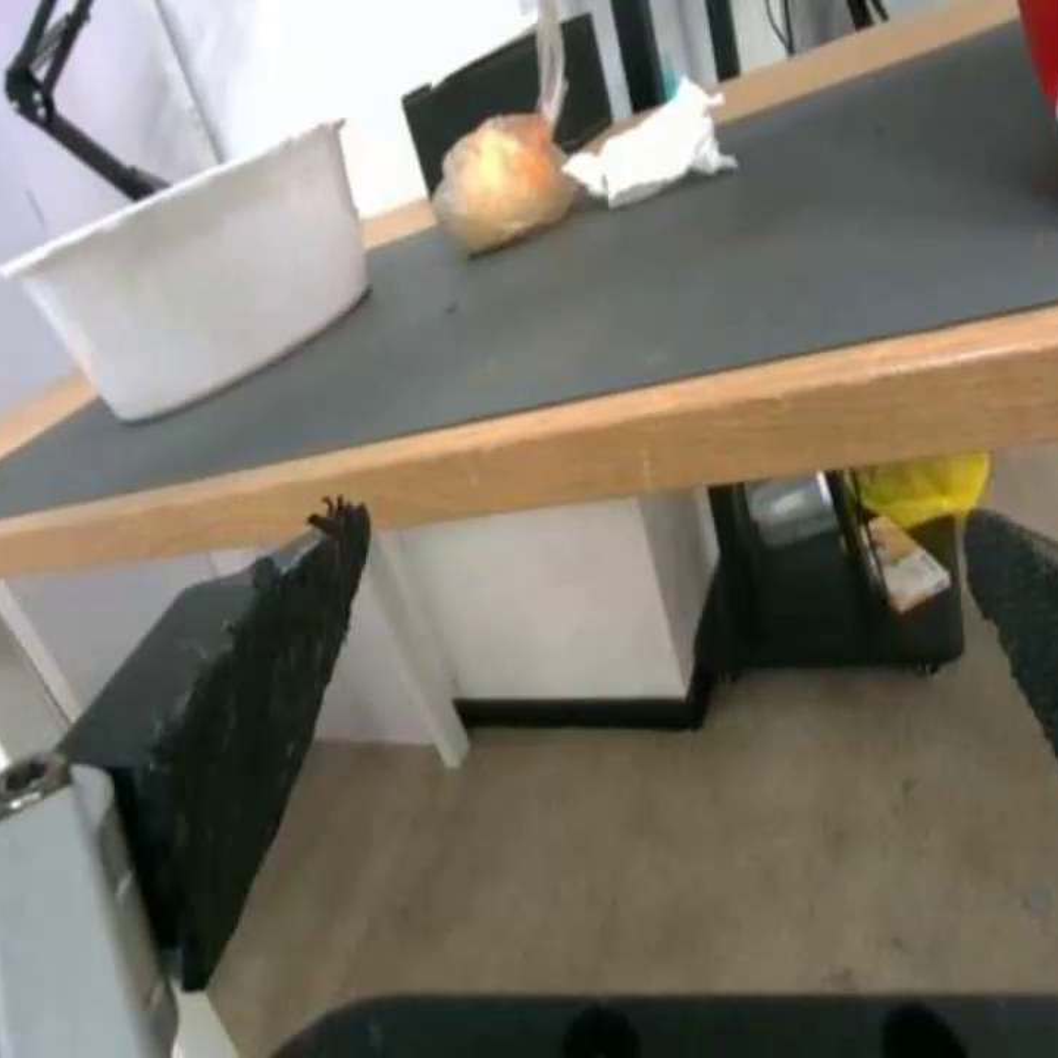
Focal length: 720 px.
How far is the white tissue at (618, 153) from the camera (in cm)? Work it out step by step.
Actual size ≈ 10.2 cm
Edge pixels: (565, 171), (713, 122)
Size in the image = √((713 − 565)² + (171 − 122)²) = 156 px
Depth = focal length × actual size / size in the image = 720 × 10.2 / 156 = 47.1 cm
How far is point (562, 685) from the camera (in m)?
1.390
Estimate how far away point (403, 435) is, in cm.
29.7
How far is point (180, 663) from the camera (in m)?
0.091
